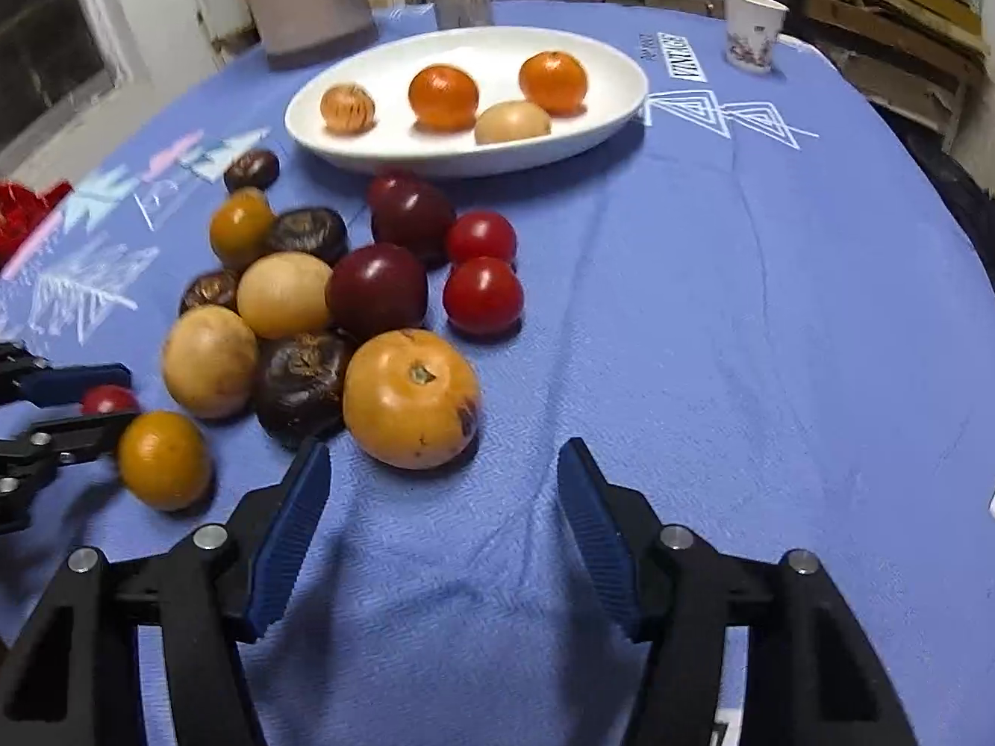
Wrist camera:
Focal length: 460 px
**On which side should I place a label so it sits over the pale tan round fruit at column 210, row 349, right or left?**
Left.

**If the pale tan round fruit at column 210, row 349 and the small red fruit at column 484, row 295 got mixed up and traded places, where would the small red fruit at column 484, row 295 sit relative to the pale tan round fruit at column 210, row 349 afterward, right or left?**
Left.

